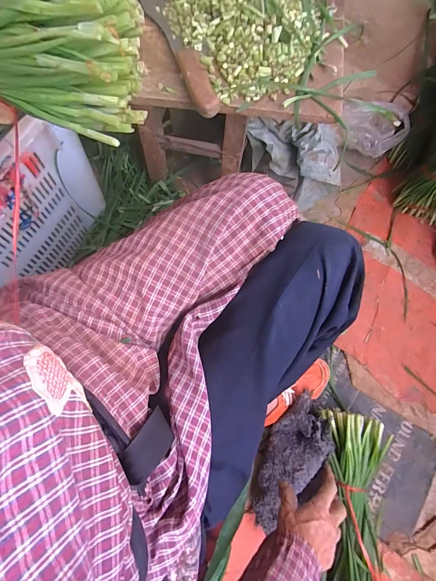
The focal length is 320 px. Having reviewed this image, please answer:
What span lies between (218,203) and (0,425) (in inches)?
11.09

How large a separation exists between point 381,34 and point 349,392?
82.6 cm

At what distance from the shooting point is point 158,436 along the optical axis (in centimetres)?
30.3

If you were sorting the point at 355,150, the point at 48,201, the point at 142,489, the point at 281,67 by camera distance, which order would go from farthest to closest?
the point at 355,150
the point at 48,201
the point at 281,67
the point at 142,489

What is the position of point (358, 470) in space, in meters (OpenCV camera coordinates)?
(0.267, 0.342, 0.604)

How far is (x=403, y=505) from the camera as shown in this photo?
67.8 centimetres

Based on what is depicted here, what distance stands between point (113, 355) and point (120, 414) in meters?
0.06

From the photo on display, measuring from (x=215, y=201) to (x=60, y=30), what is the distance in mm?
192

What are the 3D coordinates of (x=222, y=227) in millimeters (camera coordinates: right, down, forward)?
(5, -68, 344)

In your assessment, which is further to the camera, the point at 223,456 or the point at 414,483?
the point at 414,483

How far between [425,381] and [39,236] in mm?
897

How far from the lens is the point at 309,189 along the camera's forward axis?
752mm

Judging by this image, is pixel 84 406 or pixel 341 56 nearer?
pixel 84 406

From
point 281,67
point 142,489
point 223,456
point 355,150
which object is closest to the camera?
point 142,489

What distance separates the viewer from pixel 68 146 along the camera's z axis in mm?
574

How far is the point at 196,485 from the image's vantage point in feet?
0.95

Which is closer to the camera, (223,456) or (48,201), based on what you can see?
(223,456)

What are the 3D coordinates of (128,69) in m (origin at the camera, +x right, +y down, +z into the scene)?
(-0.072, -0.178, 0.256)

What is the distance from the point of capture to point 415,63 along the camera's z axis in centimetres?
75.0

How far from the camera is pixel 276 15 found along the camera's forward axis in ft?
1.54

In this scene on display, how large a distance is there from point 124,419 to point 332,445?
481 millimetres

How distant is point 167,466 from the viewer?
0.30m

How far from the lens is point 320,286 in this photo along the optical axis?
13.22 inches
